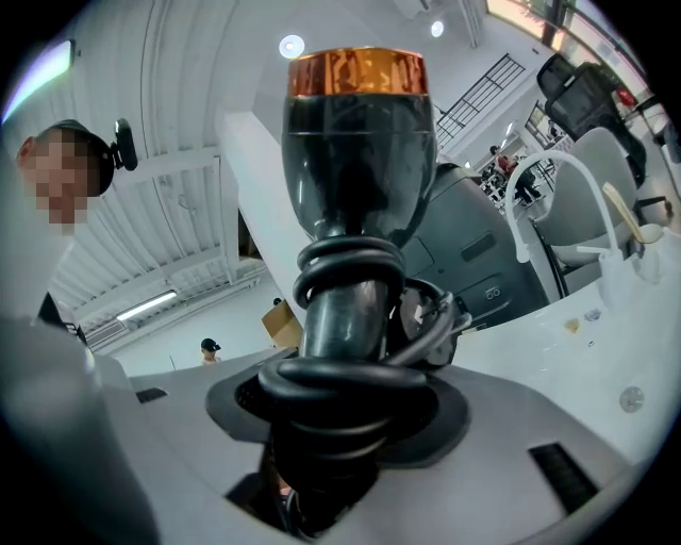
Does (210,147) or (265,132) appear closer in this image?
(265,132)

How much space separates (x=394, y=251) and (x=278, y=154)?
969mm

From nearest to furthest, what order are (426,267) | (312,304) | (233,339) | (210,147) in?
(312,304), (426,267), (210,147), (233,339)

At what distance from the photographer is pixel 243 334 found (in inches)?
131.50

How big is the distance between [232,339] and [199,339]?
827 mm

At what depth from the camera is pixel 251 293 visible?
3831 mm

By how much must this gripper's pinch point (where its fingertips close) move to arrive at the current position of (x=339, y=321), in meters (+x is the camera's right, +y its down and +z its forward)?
(0.007, -0.027, -0.027)

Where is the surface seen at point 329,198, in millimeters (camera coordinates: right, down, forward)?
(-6, -41, 86)

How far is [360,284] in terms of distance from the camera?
0.086m

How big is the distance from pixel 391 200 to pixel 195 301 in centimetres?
467.8

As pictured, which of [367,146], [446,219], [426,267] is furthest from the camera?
[426,267]

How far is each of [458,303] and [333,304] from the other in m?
0.627

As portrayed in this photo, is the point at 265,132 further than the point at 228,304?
No

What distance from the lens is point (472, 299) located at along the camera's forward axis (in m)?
0.476

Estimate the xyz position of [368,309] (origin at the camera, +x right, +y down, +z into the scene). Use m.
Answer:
(0.015, 0.020, 0.083)

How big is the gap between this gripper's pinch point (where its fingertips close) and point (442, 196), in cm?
58.8

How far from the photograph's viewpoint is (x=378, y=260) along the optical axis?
8.6 cm

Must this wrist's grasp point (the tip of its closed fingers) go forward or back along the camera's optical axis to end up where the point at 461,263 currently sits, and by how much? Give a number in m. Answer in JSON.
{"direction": "forward", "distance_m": 0.371}

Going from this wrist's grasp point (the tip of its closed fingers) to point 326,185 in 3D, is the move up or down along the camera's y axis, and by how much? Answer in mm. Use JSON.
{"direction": "up", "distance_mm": 99}

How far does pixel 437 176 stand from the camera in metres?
0.452

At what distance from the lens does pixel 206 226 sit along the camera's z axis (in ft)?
6.387

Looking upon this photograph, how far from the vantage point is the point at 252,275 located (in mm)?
3644

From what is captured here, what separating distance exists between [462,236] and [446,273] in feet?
0.457

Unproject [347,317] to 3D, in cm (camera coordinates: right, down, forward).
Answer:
(0.4, 2.4, 8.1)

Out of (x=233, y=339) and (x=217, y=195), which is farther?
(x=233, y=339)

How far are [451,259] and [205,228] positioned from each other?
287.6 cm

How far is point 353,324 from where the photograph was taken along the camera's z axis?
0.261ft
